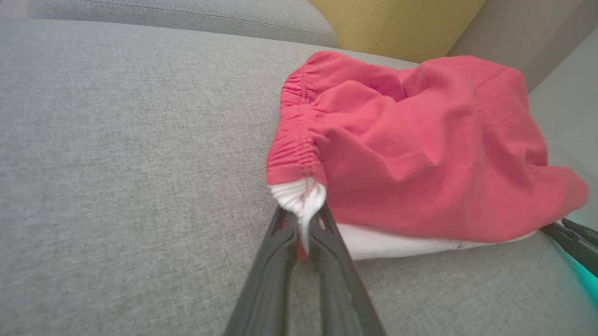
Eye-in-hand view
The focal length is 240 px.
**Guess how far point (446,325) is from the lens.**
11.6 cm

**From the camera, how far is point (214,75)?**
19.3 cm

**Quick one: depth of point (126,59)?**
17.7 cm

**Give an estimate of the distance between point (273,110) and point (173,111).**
6.7 cm

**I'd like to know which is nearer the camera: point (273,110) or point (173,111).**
point (173,111)

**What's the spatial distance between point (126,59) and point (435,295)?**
25.5 cm

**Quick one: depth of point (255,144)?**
15.2 cm

